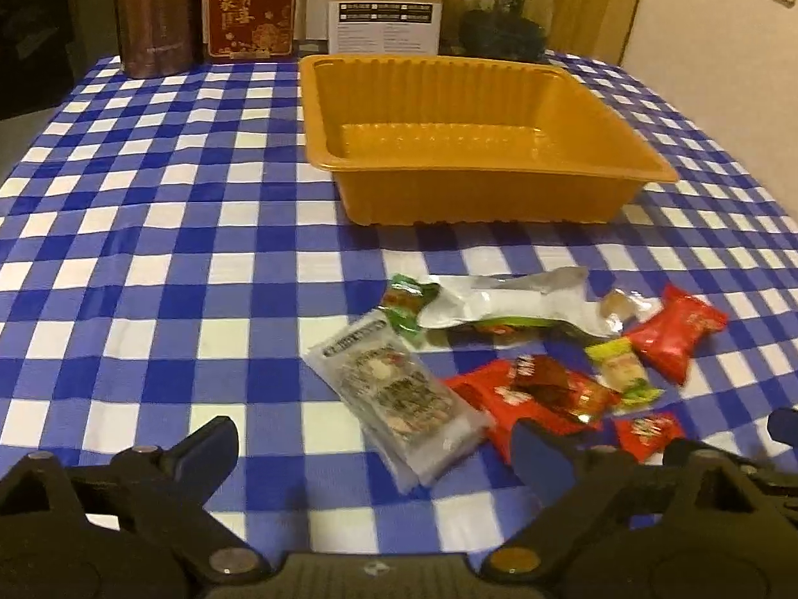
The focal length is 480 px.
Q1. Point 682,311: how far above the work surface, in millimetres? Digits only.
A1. 27

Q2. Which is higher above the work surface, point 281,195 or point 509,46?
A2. point 509,46

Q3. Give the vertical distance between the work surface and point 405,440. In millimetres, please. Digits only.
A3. 18

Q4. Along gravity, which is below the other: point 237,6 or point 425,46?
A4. point 425,46

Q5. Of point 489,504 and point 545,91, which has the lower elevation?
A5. point 489,504

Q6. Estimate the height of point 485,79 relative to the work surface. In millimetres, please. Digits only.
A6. 46

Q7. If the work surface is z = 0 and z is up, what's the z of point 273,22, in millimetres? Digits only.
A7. 52

